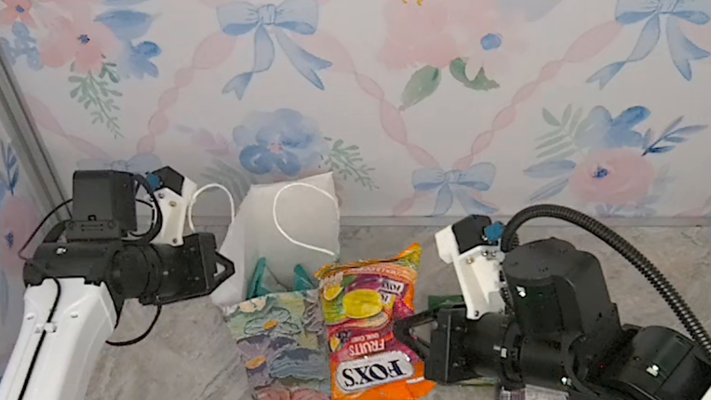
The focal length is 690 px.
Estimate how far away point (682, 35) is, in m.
1.001
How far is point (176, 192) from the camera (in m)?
0.773
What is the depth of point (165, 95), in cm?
107.3
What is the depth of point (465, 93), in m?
1.072
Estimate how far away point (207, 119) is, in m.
1.113
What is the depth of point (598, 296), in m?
0.519
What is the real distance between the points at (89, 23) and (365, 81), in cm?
40.3
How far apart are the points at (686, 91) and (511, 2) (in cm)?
32.3
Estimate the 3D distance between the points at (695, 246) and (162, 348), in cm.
91.3
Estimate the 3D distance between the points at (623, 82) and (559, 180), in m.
0.204
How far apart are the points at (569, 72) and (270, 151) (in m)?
0.487
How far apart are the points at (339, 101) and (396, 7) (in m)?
0.174
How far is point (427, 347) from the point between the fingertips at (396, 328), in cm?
4.1
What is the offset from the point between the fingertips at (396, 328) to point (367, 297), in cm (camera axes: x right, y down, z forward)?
-3.0, -3.2, 1.7
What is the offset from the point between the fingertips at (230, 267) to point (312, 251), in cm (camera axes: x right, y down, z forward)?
10.2, -1.8, -1.7
